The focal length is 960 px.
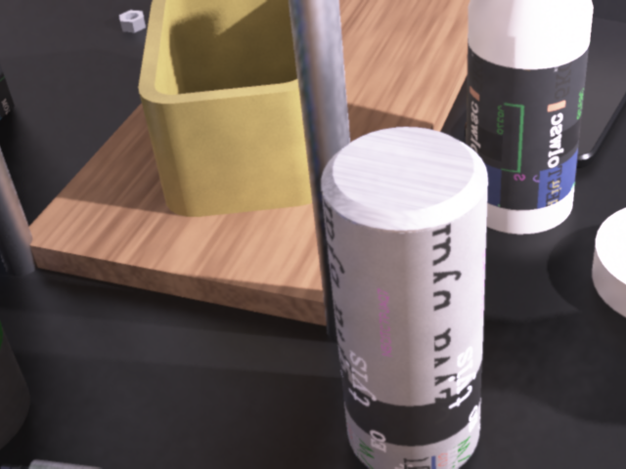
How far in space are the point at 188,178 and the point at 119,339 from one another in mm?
85

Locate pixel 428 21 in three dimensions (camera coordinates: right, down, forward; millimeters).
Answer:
(75, -138, 624)

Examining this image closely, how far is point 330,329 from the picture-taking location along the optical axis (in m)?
0.43

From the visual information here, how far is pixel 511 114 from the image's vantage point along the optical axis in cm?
43.6

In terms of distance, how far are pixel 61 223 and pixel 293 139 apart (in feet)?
0.42

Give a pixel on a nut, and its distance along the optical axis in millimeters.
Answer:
[132,21], 675 millimeters

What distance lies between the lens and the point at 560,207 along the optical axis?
0.47 metres

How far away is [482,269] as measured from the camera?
0.32m

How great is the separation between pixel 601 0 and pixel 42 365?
0.45 m

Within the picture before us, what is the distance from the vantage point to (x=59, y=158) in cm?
56.7

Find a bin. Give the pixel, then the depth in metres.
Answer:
(227,127), 0.455 metres

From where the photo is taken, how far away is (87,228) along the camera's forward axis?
1.606 feet

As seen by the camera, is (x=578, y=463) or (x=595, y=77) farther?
(x=595, y=77)

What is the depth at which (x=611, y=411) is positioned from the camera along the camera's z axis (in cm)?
38.9

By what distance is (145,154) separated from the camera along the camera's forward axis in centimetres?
53.5

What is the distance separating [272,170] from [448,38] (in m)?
0.19

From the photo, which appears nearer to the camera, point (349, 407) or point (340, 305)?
point (340, 305)

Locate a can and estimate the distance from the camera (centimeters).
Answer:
[408,294], 30.4 centimeters

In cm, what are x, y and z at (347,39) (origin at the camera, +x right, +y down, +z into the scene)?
(2.2, -12.5, 61.5)
